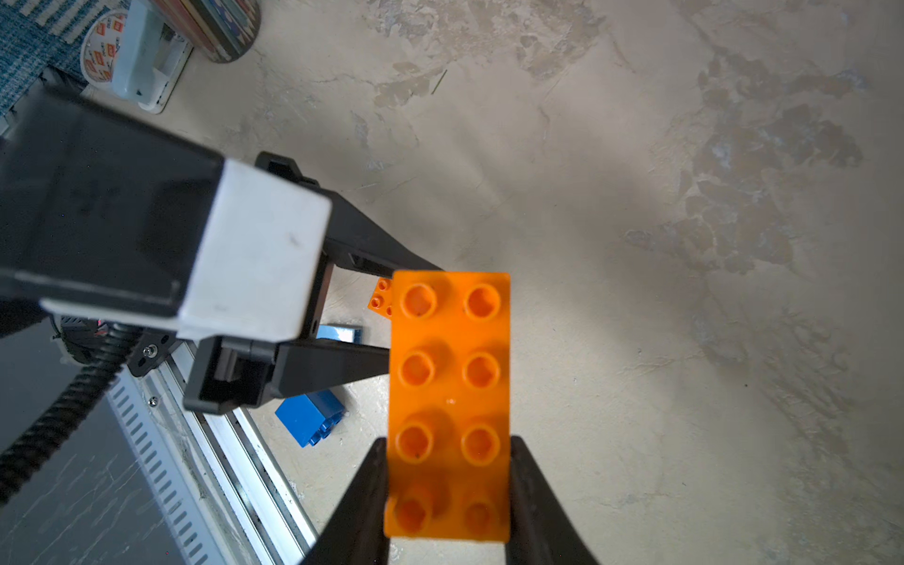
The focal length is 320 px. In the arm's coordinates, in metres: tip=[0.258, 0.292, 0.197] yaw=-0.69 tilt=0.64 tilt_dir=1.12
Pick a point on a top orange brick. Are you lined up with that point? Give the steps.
Top orange brick: at (450, 372)
Spot straight below the gripper: (448, 461)
Offset right in the image: about 0.003 m
Offset up in the image: about 0.026 m
Image right, in the arm's axes = (cos(yaw), sin(yaw)) = (cos(-0.69), sin(-0.69)) = (0.771, -0.637)
Image up, in the arm's axes = (-sin(yaw), cos(yaw)) = (0.637, 0.771)
Move = offset right * image right + offset up * image up = 0.003 * (0.771, -0.637) + 0.026 * (0.637, 0.771) = (0.019, 0.018) m
New position = tip + move = (0.258, 0.292) + (0.019, 0.018) = (0.277, 0.310) m
Distance to move = sqrt(0.019^2 + 0.018^2) = 0.026 m
Lined up (within 0.02 m)? 0.026 >= 0.02, so no
